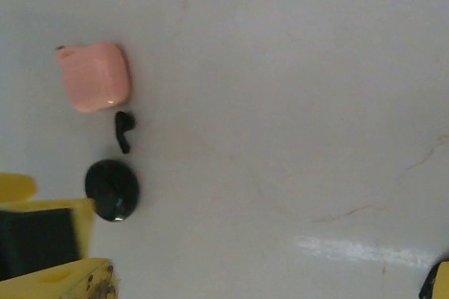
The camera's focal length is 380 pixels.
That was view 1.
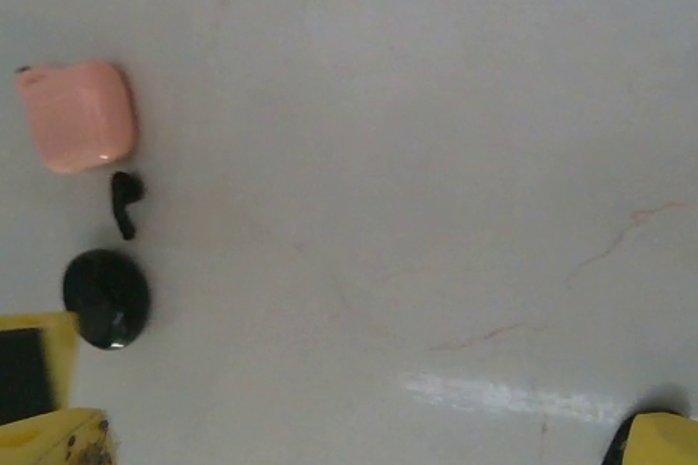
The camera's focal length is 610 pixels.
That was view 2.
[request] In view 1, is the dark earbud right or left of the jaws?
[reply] Left.
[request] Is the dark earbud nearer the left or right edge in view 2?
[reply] Left.
